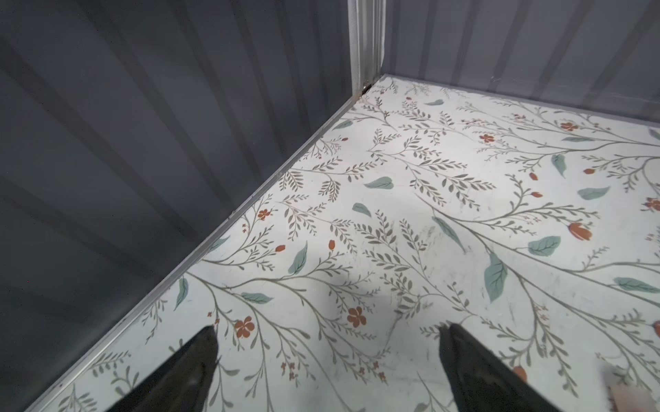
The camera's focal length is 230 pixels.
A string stretched from the point at (571,211) to the point at (562,278) would measure 6.9 cm.
Judging by eye, the point at (544,270) is 18.3 cm from the camera.
The point at (441,149) appears at a camera distance of 27.7 cm.
Judging by eye, the point at (411,117) is 32.1 cm from the camera.
